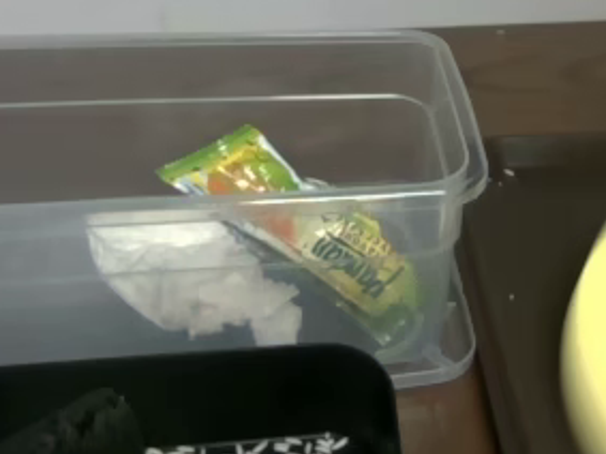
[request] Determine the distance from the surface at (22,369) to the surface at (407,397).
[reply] 5.5 inches.
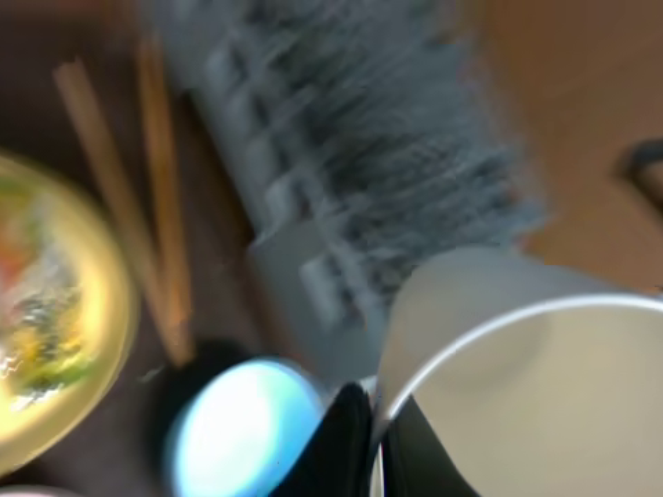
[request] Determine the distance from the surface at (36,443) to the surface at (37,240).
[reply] 4.8 inches.
